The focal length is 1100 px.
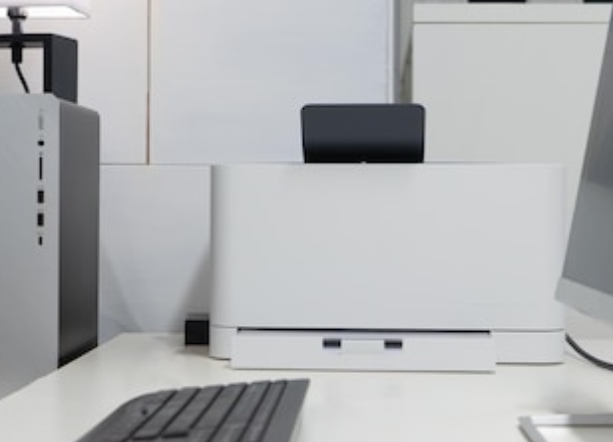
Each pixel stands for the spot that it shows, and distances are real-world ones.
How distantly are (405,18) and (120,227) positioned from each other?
4.03ft

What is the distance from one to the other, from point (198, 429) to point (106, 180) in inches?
38.2

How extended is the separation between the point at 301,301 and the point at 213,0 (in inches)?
24.6

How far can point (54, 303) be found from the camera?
1.33 m

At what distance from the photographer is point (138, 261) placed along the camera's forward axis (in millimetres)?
1724

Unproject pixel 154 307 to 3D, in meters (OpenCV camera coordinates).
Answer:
(-0.24, 0.14, 1.72)

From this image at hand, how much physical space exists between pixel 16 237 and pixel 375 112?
0.46 m

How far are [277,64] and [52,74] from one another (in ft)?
1.28

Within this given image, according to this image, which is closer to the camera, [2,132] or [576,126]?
[2,132]

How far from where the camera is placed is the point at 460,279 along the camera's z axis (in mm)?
1301

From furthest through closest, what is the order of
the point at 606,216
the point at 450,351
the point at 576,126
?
the point at 576,126 → the point at 450,351 → the point at 606,216

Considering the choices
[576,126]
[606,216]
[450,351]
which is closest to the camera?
[606,216]

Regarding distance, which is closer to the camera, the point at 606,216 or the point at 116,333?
the point at 606,216

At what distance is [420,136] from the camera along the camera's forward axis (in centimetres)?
132

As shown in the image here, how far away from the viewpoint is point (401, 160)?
1325 mm

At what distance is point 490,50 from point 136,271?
2.13 feet

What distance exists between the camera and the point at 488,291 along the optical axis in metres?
1.30

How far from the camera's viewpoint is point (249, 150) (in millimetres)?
1715

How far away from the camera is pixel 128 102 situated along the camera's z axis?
1.72m

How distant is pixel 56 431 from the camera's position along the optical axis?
939 millimetres

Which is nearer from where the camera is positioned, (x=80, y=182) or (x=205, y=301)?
(x=80, y=182)

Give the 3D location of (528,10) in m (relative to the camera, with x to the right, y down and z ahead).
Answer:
(0.34, -0.32, 1.67)

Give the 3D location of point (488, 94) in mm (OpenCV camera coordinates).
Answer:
(279, -194, 1685)
